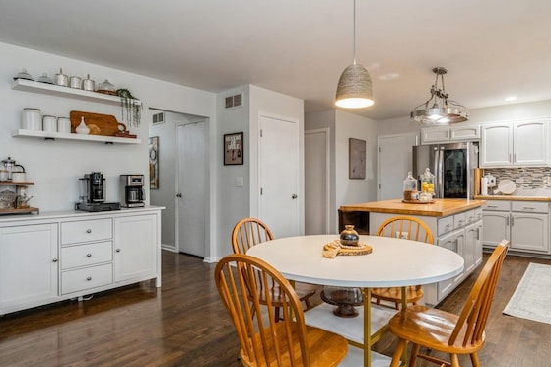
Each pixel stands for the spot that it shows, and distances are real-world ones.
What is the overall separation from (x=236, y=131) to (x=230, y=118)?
22 centimetres

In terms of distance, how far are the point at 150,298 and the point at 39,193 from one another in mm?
1433

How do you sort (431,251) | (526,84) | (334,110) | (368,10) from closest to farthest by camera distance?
1. (431,251)
2. (368,10)
3. (526,84)
4. (334,110)

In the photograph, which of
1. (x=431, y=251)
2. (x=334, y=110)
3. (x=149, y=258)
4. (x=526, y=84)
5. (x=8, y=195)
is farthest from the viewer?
(x=334, y=110)

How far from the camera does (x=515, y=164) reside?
523 cm

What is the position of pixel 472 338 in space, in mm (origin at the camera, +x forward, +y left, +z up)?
(1456, -839, -659)

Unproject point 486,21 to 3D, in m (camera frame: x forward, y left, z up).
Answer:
(2.59, -1.61, 1.23)

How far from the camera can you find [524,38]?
2.91 metres

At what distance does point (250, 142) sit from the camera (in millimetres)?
4347

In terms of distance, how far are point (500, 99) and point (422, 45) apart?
9.48 feet

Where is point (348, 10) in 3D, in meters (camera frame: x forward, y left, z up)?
(2.44, -0.52, 1.23)

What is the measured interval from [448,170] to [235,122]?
362 cm

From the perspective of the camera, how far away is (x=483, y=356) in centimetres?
223

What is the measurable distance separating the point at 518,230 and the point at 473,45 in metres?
3.29

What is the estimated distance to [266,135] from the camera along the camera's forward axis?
4581mm

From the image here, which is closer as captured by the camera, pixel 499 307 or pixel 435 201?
pixel 499 307

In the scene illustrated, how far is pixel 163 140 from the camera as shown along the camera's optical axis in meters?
5.64

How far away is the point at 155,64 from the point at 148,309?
7.93 ft

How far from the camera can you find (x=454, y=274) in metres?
1.53

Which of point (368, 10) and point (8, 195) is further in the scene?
point (8, 195)

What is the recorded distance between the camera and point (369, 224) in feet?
10.8

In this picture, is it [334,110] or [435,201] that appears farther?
[334,110]

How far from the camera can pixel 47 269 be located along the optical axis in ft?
9.67
